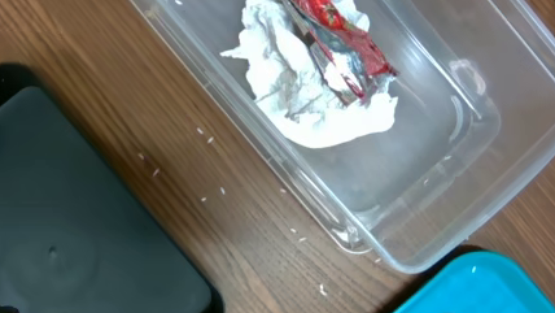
Estimate how far from the lens pixel (432, 96) is.
A: 0.22m
B: 0.40m
B

What's the camera's distance to pixel (30, 153)?
A: 0.34m
B: 0.21m
A

Out of pixel (47, 309) and pixel (425, 130), which one is the farther away?
A: pixel (47, 309)
B: pixel (425, 130)
B

Depth check: is pixel (483, 218) in front of pixel (336, 216) from the camera's point of view?
A: Yes
B: No
A

In three-dimensional space, how far apart are pixel (483, 218) and pixel (432, 96)?
A: 0.15m
B: 0.10m
A

Let me know the depth of pixel (245, 174).
A: 0.57m
B: 0.37m
B

